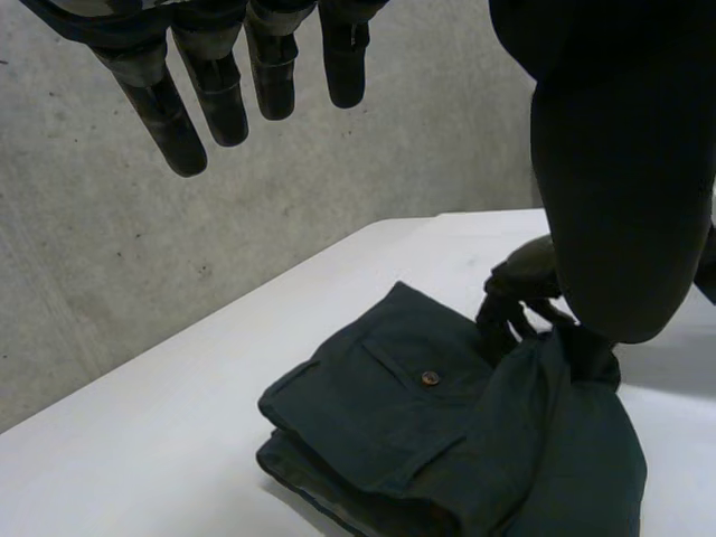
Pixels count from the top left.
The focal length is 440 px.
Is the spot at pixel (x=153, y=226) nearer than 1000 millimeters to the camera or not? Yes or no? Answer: yes
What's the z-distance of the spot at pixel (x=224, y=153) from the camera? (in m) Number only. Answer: 0.762
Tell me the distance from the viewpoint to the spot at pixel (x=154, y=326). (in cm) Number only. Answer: 69.3
